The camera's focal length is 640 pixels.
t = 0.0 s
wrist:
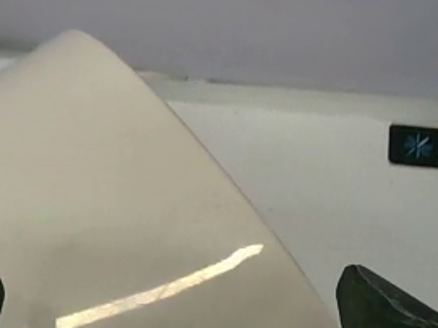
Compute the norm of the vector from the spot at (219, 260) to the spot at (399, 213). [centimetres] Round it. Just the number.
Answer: 30
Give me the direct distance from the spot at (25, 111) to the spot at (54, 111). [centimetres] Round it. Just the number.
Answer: 1
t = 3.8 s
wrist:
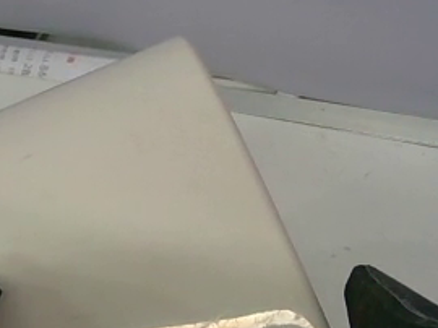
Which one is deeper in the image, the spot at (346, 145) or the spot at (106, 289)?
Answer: spot at (346, 145)
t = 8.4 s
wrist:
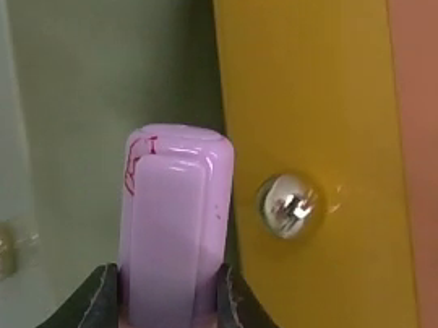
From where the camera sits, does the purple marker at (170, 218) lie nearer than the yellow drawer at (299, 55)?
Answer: yep
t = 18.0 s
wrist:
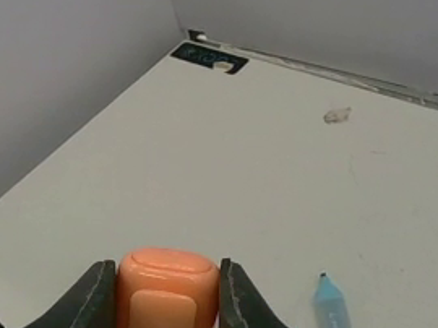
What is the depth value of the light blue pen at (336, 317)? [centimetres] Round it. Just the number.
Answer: 50
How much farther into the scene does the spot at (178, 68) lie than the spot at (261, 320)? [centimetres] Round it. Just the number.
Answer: 71
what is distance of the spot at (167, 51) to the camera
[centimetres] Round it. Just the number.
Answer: 90
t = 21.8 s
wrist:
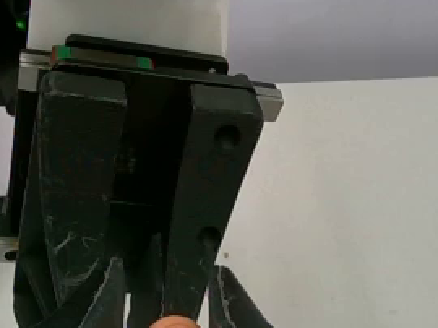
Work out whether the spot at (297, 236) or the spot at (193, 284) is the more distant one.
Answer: spot at (297, 236)
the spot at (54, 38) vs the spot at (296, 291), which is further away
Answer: spot at (296, 291)
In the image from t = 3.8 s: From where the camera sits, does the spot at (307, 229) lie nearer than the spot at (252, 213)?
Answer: nope
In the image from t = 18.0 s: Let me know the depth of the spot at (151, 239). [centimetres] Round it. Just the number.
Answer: 61
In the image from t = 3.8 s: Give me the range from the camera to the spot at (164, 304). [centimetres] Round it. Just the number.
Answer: 14
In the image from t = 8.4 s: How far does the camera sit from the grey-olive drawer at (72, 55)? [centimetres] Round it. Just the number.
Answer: 26
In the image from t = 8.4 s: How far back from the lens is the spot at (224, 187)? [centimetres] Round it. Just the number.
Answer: 14
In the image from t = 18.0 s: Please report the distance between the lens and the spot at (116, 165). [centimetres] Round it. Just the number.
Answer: 70
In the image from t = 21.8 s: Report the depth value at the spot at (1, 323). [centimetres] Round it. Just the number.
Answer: 52
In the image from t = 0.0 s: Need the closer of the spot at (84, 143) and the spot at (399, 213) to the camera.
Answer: spot at (84, 143)
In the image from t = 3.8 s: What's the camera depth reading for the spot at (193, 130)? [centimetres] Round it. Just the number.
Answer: 17
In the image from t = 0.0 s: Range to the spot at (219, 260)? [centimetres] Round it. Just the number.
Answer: 17
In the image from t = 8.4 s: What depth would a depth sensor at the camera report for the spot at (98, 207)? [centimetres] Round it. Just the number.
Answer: 30
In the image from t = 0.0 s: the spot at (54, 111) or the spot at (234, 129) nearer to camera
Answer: spot at (54, 111)
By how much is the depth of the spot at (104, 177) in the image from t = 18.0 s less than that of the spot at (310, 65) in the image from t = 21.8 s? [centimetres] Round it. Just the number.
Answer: 11
